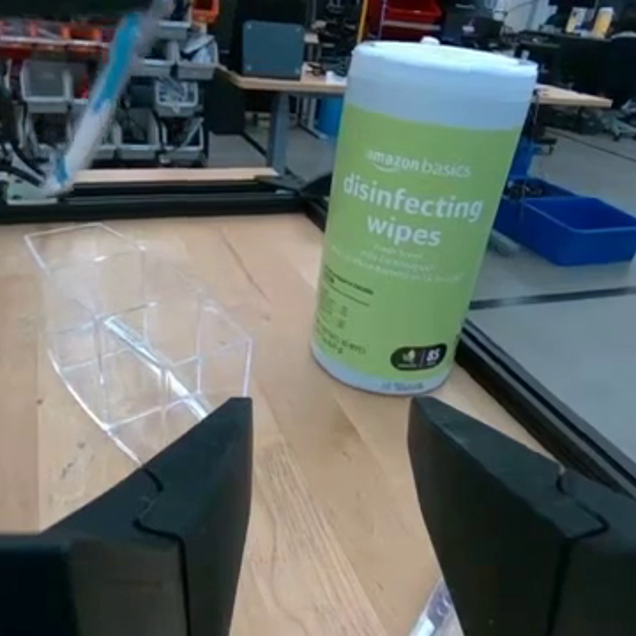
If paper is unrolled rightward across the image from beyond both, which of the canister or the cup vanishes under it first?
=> the cup
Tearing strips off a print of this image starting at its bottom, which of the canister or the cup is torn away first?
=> the cup
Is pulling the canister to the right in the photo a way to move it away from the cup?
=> yes
